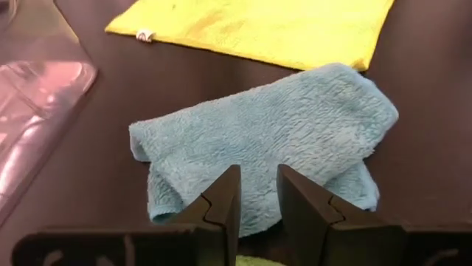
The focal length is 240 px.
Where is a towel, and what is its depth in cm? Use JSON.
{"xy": [308, 122], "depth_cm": 15.3}
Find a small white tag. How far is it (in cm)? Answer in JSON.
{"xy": [144, 34], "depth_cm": 27.1}
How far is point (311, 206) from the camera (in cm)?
6.8
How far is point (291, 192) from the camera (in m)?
0.085
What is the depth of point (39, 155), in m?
0.204
